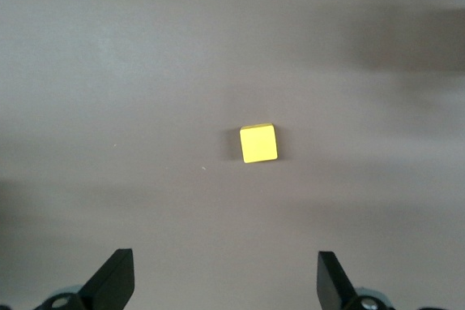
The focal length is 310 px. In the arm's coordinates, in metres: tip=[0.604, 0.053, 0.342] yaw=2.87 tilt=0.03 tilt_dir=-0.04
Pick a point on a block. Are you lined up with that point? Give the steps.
Block: at (257, 144)
Where the gripper would land: (245, 160)
Offset right in the picture ≈ 0.016 m
Offset up in the picture ≈ 0.023 m
Picture right, in the arm's axes = (cos(yaw), sin(yaw)) = (cos(2.87), sin(2.87)) = (-0.963, 0.268)
Picture up, in the arm's axes = (-sin(yaw), cos(yaw)) = (-0.268, -0.963)
Move = offset right * picture right + offset up * picture up = 0.016 * (-0.963, 0.268) + 0.023 * (-0.268, -0.963) = (-0.022, -0.018) m
Target = tip + move = (0.604, 0.053) + (-0.022, -0.018) = (0.582, 0.035) m
Length of the move = sqrt((-0.022)^2 + (-0.018)^2) = 0.028 m
Lined up (within 0.02 m)? 0.028 >= 0.02, so no
